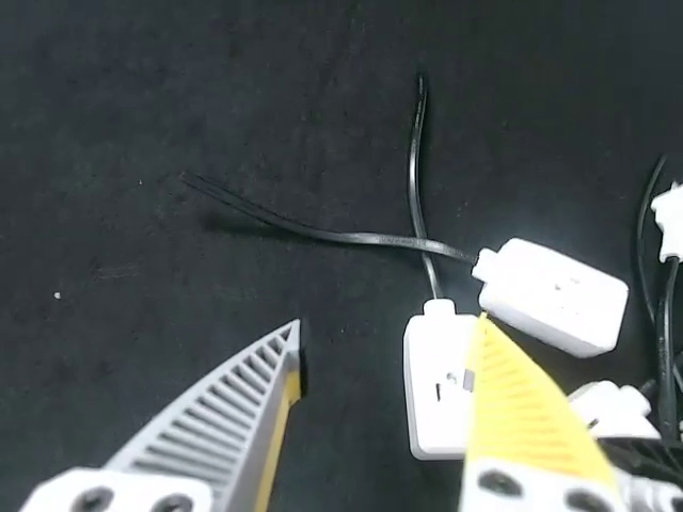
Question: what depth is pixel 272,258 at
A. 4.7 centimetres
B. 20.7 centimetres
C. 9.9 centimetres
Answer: B

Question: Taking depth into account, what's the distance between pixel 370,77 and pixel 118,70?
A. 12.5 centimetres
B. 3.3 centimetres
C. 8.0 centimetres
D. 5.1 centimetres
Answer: A

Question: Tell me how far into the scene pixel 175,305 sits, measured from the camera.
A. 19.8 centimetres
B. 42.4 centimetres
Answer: A

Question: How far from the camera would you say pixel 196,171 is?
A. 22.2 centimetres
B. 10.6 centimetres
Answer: A

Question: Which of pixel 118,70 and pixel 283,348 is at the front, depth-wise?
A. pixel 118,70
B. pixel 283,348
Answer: B

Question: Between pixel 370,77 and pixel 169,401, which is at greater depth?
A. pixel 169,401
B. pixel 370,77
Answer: B

